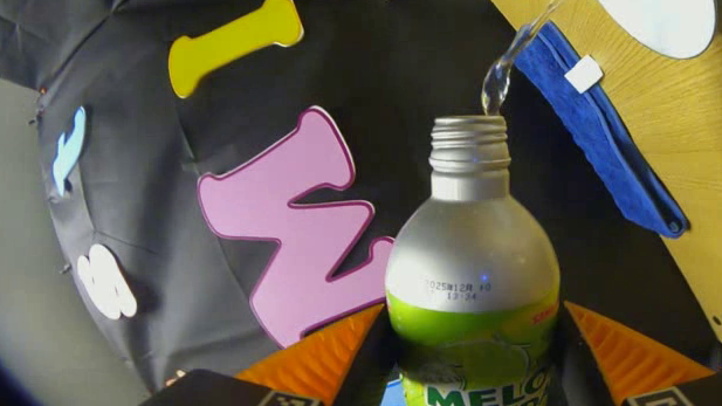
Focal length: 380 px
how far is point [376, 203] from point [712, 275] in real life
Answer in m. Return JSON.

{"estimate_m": 0.429}

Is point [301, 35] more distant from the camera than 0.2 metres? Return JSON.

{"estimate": true}

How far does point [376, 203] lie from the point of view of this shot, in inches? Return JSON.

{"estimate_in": 19.4}

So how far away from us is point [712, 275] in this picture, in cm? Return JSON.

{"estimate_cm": 27.1}

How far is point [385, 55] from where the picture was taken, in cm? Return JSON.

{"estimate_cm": 48.0}

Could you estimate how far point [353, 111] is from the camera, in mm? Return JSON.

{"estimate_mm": 499}

